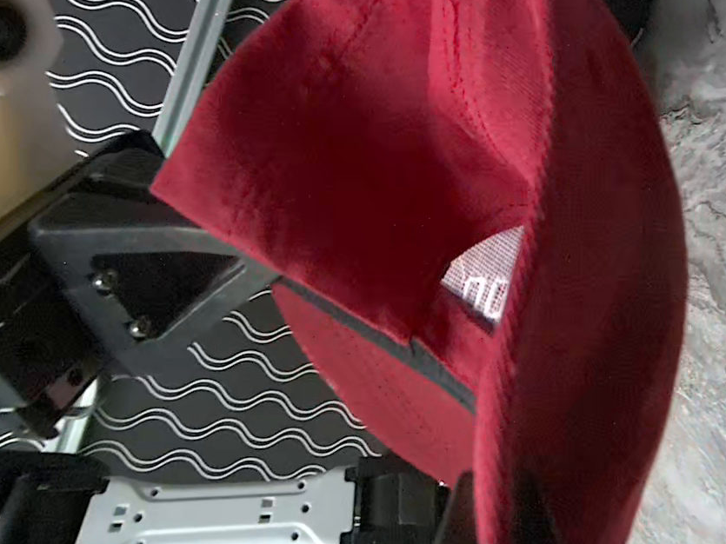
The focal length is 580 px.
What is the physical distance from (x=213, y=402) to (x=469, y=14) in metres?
0.722

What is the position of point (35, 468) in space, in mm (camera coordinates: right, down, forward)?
(-229, 128, 526)

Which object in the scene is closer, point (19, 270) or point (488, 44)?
point (488, 44)

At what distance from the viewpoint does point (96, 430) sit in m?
0.793

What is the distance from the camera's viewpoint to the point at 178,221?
0.215 m

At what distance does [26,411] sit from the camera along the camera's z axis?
239mm

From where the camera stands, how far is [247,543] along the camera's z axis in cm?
51.0

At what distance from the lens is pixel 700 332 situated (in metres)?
0.384

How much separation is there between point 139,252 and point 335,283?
7.4 cm

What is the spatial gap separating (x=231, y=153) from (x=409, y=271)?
6.2 cm

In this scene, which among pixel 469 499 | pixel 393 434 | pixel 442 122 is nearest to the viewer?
pixel 469 499

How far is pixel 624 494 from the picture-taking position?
0.312 feet

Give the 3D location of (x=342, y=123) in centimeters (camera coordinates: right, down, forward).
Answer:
(-0.6, -4.2, 17.7)

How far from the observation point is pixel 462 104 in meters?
0.158

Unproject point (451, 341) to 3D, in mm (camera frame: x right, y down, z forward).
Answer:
(30, 20, 193)

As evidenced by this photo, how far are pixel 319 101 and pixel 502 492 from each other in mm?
123

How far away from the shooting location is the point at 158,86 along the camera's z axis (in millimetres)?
696

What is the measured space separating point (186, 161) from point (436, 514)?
0.409m

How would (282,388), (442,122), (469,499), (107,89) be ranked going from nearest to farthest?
(469,499) → (442,122) → (107,89) → (282,388)

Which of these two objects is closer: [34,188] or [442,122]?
[442,122]

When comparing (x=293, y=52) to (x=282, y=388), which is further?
(x=282, y=388)

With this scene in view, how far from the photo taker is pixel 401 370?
0.228 metres

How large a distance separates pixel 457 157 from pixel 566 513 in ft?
0.359
